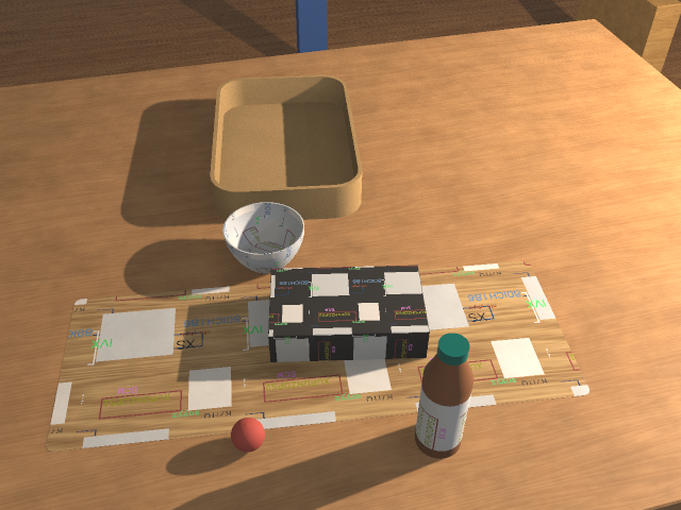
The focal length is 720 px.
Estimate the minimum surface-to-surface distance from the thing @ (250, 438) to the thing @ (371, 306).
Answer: 9.7 cm.
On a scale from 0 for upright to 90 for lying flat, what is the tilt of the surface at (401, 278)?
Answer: 90 deg.
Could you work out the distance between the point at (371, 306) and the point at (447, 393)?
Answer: 20.0 cm.
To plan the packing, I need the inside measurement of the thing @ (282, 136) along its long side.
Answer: 32.1 cm.
